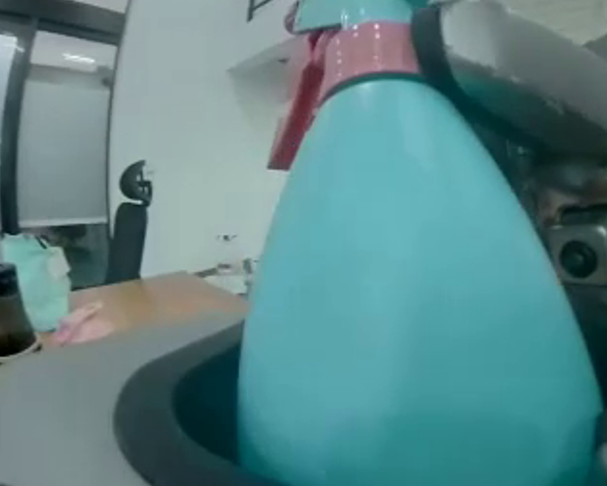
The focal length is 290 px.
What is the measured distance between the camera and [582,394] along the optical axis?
3.8cm

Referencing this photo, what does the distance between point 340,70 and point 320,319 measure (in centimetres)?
5.8

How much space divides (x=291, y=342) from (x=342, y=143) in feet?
0.14

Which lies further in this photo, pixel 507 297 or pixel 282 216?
pixel 282 216

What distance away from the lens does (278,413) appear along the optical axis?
0.06 m

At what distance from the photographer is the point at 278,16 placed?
7.467 feet

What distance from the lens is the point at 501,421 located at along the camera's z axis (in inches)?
1.63

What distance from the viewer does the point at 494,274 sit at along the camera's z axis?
0.04m

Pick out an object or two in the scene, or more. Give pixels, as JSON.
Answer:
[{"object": "trigger", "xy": [297, 95]}]

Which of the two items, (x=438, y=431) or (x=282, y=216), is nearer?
(x=438, y=431)

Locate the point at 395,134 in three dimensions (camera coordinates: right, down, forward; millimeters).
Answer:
(18, -22, 54)

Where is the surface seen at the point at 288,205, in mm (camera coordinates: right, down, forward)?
(-4, -8, 67)

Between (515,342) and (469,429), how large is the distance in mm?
17

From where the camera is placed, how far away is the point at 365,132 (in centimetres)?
5.7

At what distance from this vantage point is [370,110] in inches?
2.30

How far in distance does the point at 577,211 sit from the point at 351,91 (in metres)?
0.12

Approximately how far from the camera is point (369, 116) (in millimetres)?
58
